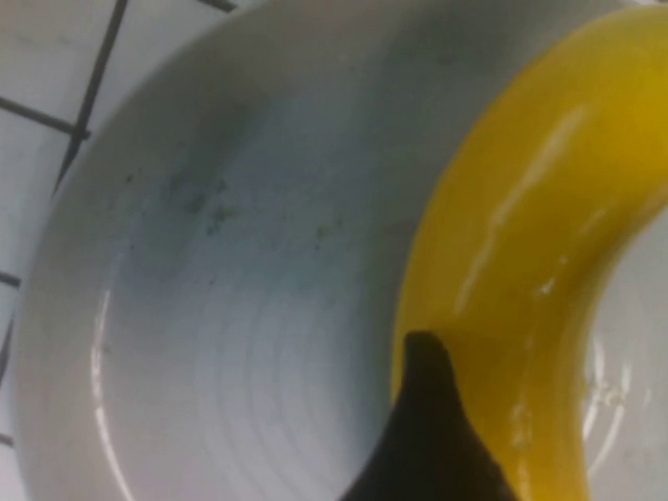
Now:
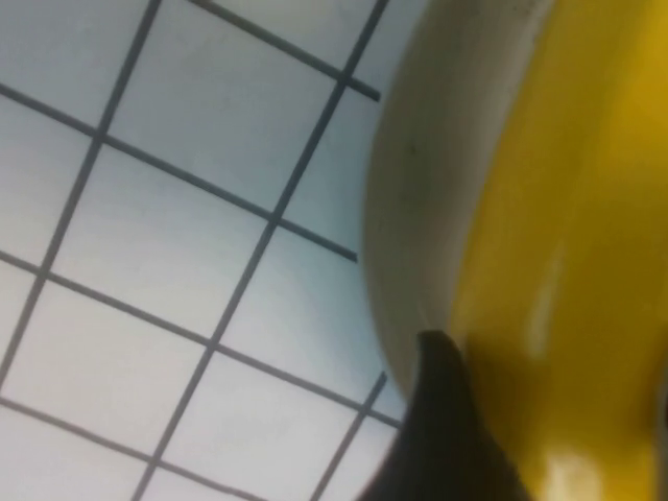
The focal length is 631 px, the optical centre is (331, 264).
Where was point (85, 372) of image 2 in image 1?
out of view
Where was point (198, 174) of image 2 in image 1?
out of view
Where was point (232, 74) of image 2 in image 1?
out of view
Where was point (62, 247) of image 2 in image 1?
out of view
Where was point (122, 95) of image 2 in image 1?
out of view
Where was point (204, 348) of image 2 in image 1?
out of view
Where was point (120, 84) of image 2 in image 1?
out of view
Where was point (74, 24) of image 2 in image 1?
out of view
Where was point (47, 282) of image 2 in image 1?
out of view
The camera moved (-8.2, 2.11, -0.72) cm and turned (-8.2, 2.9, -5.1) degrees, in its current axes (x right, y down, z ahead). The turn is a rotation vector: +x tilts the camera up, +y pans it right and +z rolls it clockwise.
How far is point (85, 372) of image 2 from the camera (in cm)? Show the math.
Match in image 1: out of view, so can't triangulate
Estimated depth ≈ 18.0 cm
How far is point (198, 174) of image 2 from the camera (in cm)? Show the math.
Match in image 1: out of view, so can't triangulate
Estimated depth ≈ 16.8 cm
